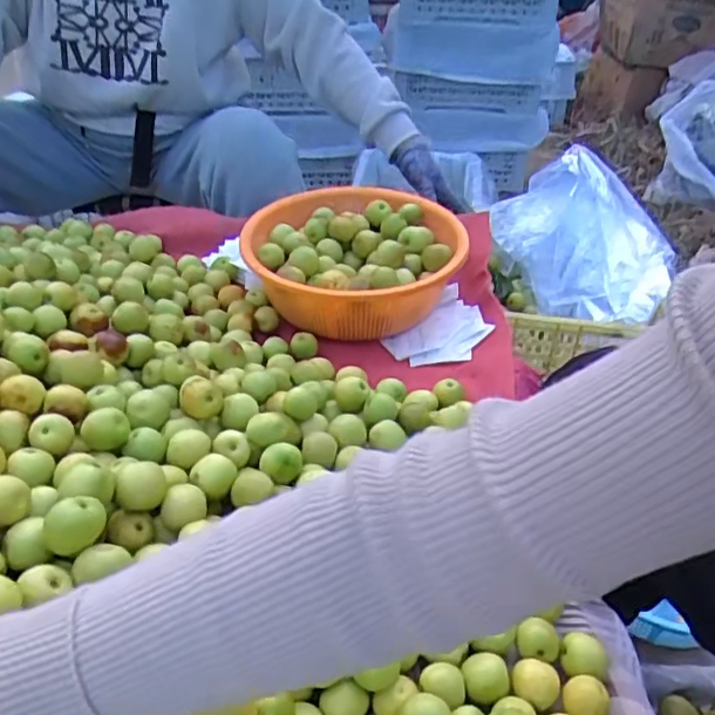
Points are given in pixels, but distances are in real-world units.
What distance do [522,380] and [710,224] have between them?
1345mm

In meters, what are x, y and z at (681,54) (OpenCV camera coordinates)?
(1.162, -1.086, 2.425)

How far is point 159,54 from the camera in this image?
1.24m

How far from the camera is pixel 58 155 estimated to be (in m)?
1.40

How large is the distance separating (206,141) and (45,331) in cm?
55.7

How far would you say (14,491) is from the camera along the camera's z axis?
44.4 cm

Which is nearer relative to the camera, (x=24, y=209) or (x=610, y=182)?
(x=610, y=182)

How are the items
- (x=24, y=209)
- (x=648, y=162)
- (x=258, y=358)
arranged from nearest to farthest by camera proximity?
(x=258, y=358) → (x=24, y=209) → (x=648, y=162)

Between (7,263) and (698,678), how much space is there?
84.3cm

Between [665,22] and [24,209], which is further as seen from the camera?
[665,22]

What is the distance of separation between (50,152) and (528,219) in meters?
0.97

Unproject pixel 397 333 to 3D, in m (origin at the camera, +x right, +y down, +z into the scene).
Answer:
(0.049, -0.029, 0.812)

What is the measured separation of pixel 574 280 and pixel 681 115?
42.24 inches

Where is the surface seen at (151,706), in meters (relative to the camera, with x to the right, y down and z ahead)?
(-0.087, 0.148, 0.288)

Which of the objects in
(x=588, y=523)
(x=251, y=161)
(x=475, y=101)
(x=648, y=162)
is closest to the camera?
(x=588, y=523)

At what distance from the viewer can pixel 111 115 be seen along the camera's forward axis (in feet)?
4.18

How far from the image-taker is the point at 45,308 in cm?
69.8

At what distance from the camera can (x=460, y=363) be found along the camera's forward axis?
75.8 cm

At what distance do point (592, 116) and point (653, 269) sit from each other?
157.2 cm

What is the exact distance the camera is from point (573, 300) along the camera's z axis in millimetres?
1163

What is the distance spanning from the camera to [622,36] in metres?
2.14

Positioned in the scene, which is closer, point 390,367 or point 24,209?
point 390,367

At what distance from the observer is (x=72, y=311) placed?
0.72 m
